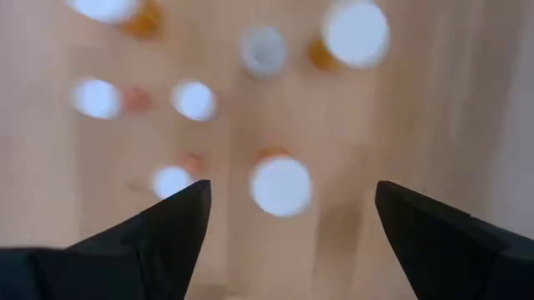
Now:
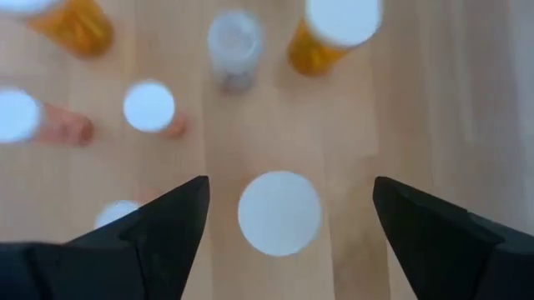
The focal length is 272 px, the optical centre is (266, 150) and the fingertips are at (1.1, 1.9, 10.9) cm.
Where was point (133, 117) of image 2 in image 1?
[177, 106]
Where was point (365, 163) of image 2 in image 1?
[360, 150]
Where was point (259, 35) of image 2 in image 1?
[283, 44]
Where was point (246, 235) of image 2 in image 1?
[255, 199]
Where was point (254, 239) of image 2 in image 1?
[260, 203]
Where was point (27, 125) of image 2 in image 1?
[104, 107]
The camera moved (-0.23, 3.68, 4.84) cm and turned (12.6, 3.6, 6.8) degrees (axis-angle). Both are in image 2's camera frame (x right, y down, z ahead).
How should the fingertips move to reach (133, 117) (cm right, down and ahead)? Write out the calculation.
Match in image 1: (177, 106)
Lens distortion: small
Corrected for the turn = (177, 106) rotated by (-12.6, -3.6, -6.8) degrees = (157, 178)
Disparity in y = 178 − 117 = 61 px
Pixels from centre = 178 − 150 = 28 px
Depth = (focal length × move down − pixels from centre × move ahead) ÷ disparity = (272 × 3.68 − 28 × 4.84) ÷ 61 = (1000.96 − 135.52) ÷ 61 = 865.44 ÷ 61 = 14.2 cm
Right of the camera = (x − centre x) × depth ÷ focal length = (133 − 266) × 14.2 ÷ 272 = -6.9 cm
Down from the camera = (y − centre y) × depth ÷ focal length = (117 − 150) × 14.2 ÷ 272 = -1.7 cm
Offset = (right, down, depth) − fingertips = (-6.9, -1.7, 14.2) − (1.1, 1.9, 10.9) = (-8.0, -3.6, 3.3) cm
Between the fingers? no
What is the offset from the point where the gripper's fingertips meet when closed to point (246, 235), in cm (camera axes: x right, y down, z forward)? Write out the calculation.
Match in image 1: (255, 199)
Lens distortion: small
Corrected for the turn = (255, 199) rotated by (-12.6, -3.6, -6.8) degrees = (246, 267)
Disparity in y = 267 − 235 = 32 px
Pixels from centre = 267 − 150 = 117 px
Depth = (focal length × move down − pixels from centre × move ahead) ÷ disparity = (272 × 3.68 − 117 × 4.84) ÷ 32 = (1000.96 − 566.28) ÷ 32 = 434.68 ÷ 32 = 13.6 cm
Right of the camera = (x − centre x) × depth ÷ focal length = (246 − 266) × 13.6 ÷ 272 = -1.0 cm
Down from the camera = (y − centre y) × depth ÷ focal length = (235 − 150) × 13.6 ÷ 272 = 4.2 cm
Offset = (right, down, depth) − fingertips = (-1.0, 4.2, 13.6) − (1.1, 1.9, 10.9) = (-2.1, 2.3, 2.7) cm
Between the fingers? no
